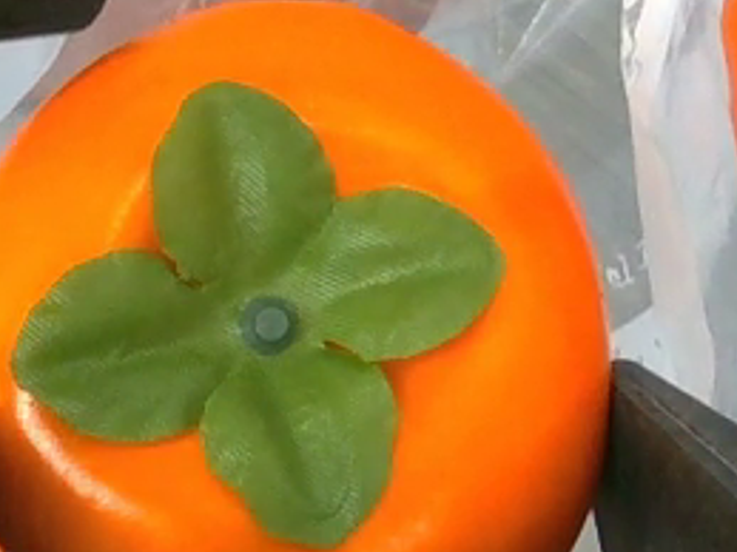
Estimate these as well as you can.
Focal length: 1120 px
Say the depth of the point at (476, 436). I need it in centimetres. Tell me briefly. Answer: The estimated depth of the point at (476, 436) from the camera is 11.8 cm.
Taking depth into account, what's the distance between the point at (485, 527) and the point at (1, 459) in centimetres? Tell me briefly. Answer: As the crow flies, the point at (485, 527) to the point at (1, 459) is 5.2 cm.
Q: distance between the point at (66, 149) and the point at (476, 436) in centimetres? Tell me briefly. Answer: distance from the point at (66, 149) to the point at (476, 436) is roughly 5.6 cm
In this picture, how far from the camera is the point at (1, 459) in centimetres? Tell me briefly. Answer: Along the camera's viewing axis, the point at (1, 459) is 11.9 cm out.
Tell me how far into the scene the point at (98, 248) sits, measured from the camera. I need it in centimetres. Tell me briefly. Answer: The point at (98, 248) is at a depth of 12.1 cm.
